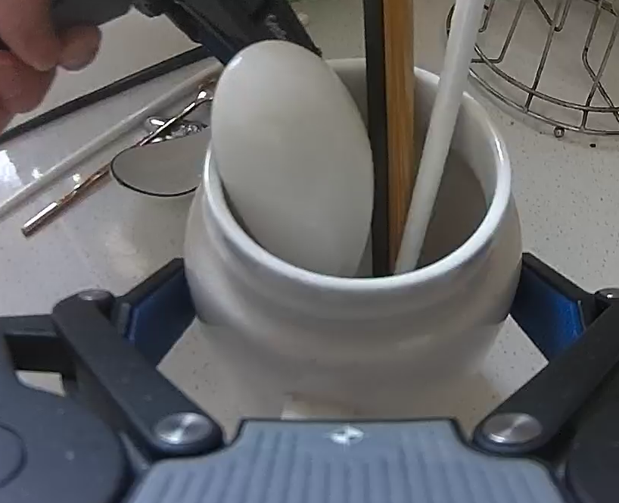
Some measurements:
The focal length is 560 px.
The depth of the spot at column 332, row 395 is 10.8 cm.
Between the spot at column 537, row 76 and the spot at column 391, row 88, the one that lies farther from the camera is the spot at column 537, row 76.
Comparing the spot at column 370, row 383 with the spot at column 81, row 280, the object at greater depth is the spot at column 81, row 280.
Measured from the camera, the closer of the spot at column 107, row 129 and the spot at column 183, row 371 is the spot at column 183, row 371.
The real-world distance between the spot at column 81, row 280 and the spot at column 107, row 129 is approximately 10.0 cm.
